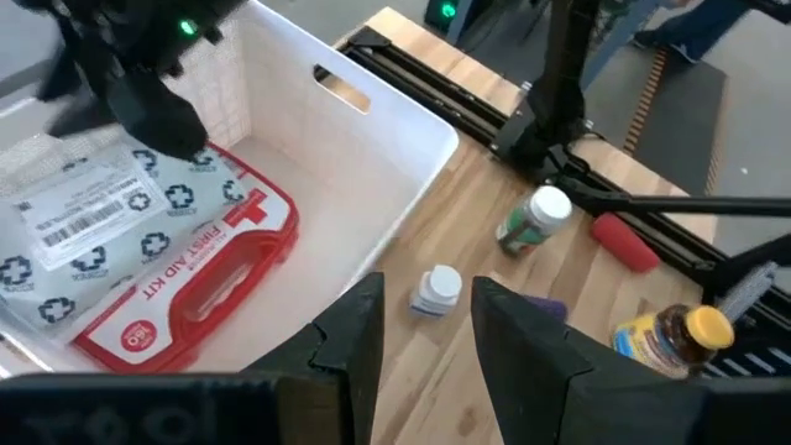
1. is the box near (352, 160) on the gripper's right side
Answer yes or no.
no
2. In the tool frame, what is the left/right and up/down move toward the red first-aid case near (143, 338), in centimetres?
Move the gripper 24.9 cm to the left and 17.0 cm down.
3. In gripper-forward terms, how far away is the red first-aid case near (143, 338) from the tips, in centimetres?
I'd say 21.5 cm.
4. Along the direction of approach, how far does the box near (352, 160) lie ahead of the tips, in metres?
It's 0.420 m.
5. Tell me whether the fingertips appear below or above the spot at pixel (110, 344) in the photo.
In the photo, the fingertips are above the spot at pixel (110, 344).
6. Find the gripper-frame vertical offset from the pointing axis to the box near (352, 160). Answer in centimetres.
In gripper coordinates, the vertical correction needed to align with the box near (352, 160) is 4.2 cm down.
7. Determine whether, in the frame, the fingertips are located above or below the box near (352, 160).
In the frame, the fingertips are below the box near (352, 160).
